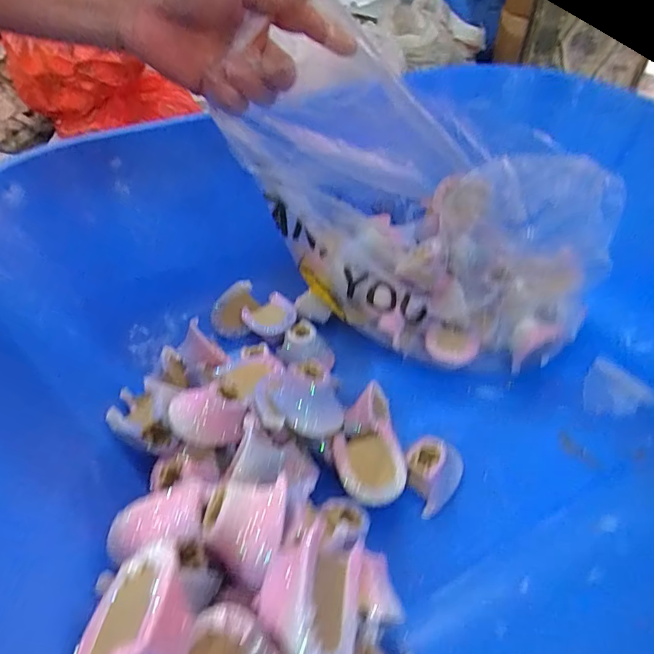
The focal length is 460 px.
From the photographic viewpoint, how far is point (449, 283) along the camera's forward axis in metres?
0.414

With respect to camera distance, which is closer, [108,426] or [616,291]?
[108,426]

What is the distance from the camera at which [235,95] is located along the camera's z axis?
1.013 ft

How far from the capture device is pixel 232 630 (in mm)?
201

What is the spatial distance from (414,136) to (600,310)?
9.51 inches

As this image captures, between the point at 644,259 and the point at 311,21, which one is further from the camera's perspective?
the point at 644,259

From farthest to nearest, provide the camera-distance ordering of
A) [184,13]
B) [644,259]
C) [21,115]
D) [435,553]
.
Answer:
[21,115] > [644,259] > [435,553] > [184,13]

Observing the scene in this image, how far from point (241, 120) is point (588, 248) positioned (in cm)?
31.2

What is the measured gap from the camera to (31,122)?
1.086 m

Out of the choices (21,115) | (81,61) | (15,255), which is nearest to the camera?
(15,255)

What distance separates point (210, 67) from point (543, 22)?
213.2 centimetres

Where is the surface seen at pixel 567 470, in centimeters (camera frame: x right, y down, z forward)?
(17.9, 10.7, 34.5)

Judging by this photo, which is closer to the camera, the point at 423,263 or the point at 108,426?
the point at 108,426

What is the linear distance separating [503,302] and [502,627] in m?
0.230

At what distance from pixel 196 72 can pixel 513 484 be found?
14.03 inches

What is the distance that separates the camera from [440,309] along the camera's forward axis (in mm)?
409

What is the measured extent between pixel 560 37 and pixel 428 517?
7.786ft

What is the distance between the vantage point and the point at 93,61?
3.187 feet

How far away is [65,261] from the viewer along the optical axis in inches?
15.48

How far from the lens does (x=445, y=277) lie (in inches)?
16.06

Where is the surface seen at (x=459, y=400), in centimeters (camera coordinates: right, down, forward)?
(11.2, 6.2, 39.3)

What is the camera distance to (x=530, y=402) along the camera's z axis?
1.269 feet

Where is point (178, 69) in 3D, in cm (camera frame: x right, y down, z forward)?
(-9.5, -16.5, 29.7)
